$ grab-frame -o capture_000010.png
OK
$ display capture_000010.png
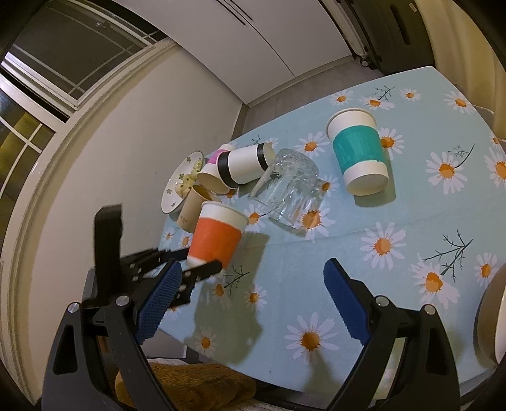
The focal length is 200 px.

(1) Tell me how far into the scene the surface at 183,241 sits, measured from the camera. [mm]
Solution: Roughly 444 mm from the viewpoint.
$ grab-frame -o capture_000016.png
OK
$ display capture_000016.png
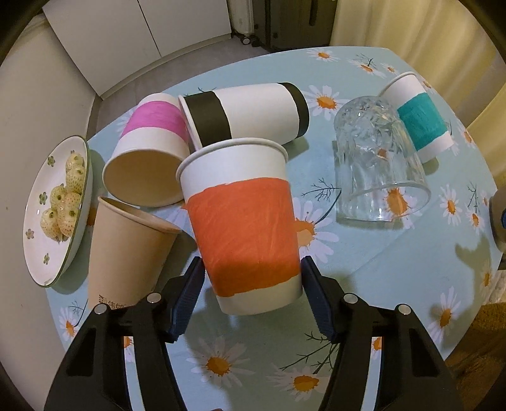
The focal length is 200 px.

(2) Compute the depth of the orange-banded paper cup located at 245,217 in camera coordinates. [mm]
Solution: About 95 mm.
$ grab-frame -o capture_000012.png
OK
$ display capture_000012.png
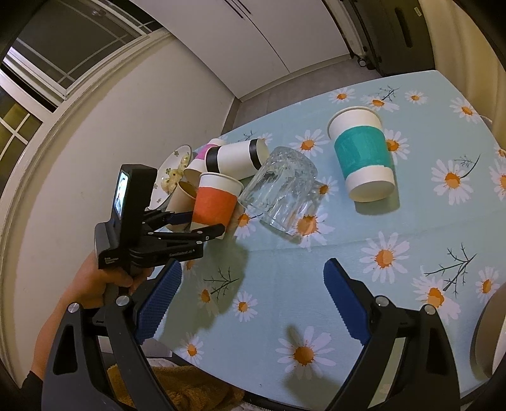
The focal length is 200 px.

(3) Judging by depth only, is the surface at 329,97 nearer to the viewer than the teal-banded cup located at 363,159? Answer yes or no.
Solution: No
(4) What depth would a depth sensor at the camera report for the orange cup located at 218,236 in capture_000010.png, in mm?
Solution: About 239 mm.
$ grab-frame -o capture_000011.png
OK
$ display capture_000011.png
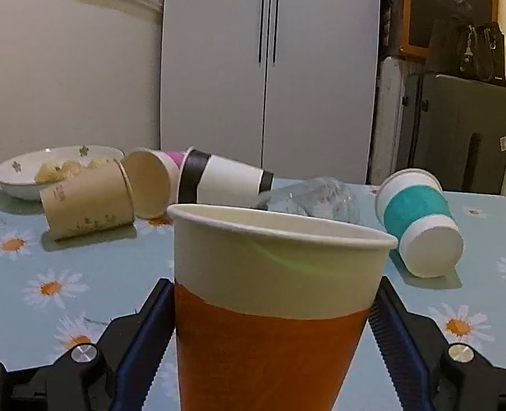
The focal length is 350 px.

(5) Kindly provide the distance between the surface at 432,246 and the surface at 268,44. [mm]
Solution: About 1429 mm, straight-line.
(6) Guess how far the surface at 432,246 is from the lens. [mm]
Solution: Depth: 257 mm.
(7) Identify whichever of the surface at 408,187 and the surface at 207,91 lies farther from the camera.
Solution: The farther one is the surface at 207,91.
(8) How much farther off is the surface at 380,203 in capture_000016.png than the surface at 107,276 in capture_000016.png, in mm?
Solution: Just about 61 mm.
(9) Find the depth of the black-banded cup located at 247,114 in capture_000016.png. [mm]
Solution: That's 119 mm.
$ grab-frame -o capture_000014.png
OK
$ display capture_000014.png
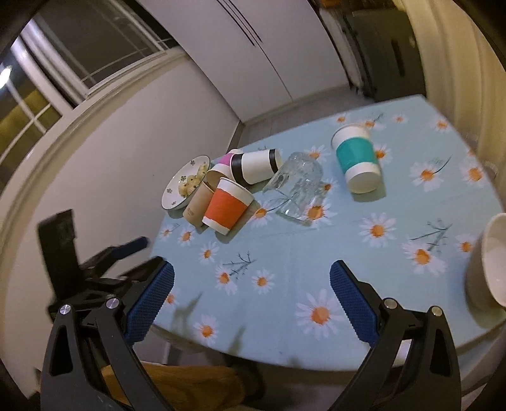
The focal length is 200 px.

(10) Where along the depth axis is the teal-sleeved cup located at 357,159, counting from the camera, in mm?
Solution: 234 mm or so.
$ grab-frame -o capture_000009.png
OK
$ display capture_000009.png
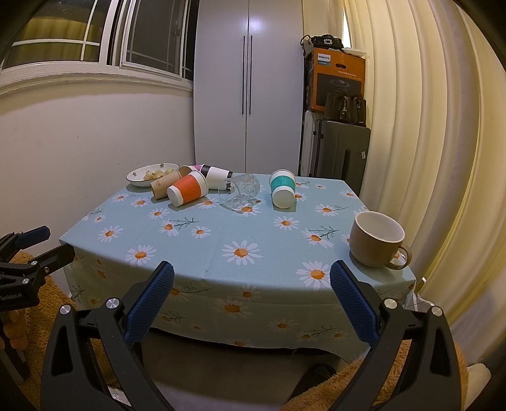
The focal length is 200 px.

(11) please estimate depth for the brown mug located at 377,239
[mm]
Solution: Maybe 247 mm.
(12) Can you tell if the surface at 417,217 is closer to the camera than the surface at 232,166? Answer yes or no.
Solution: Yes
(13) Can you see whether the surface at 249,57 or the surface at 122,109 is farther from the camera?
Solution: I think the surface at 249,57.
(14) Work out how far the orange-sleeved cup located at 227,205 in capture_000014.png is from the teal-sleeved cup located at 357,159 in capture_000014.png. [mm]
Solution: Best guess: 227 mm.
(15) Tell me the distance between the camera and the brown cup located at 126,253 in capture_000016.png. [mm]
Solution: 99 mm or so.
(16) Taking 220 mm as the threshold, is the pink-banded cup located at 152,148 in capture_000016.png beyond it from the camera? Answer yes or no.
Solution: No
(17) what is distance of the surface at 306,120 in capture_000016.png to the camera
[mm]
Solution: Its depth is about 141 mm.
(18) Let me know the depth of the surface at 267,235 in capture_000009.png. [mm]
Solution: 375 mm, roughly.
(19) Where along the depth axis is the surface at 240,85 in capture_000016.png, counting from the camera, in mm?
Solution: 207 mm, roughly.
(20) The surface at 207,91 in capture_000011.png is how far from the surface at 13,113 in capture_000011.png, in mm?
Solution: roughly 991 mm
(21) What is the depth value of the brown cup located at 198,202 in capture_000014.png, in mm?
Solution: 400 mm, roughly.
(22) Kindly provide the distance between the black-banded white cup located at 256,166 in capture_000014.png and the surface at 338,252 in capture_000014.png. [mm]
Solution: Around 218 mm.
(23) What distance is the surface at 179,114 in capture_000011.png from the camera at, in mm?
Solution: Estimated at 1629 mm.
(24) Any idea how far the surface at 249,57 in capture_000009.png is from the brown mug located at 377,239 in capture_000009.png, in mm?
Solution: It's about 1781 mm.
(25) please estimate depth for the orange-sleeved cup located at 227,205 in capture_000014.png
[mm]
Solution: That's 345 mm.
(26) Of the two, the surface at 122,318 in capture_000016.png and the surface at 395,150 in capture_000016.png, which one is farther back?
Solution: I think the surface at 395,150 in capture_000016.png.
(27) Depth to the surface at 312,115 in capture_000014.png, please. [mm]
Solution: Estimated at 1231 mm.
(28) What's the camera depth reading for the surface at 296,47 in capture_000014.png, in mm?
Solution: Somewhere near 1004 mm.
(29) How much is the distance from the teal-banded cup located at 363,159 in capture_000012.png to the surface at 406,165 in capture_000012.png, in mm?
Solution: Around 85 mm, point to point.
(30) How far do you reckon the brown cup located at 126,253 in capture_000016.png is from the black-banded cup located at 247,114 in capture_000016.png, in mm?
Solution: It comes to 118 mm.
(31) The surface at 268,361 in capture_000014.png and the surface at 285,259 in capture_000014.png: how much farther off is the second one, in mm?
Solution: Roughly 81 mm farther from the camera.
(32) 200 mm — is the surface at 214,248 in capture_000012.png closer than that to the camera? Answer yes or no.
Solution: No
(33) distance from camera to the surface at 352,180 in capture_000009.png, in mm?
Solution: Its depth is about 1261 mm.
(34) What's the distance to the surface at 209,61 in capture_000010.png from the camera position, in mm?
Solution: 1158 mm from the camera.
